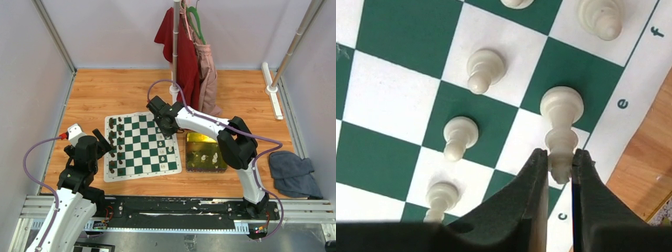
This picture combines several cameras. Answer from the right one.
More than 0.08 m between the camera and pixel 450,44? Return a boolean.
true

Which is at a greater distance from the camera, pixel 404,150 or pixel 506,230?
pixel 404,150

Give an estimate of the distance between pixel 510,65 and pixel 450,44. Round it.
0.03 m

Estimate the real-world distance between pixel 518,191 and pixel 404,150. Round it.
0.11 m

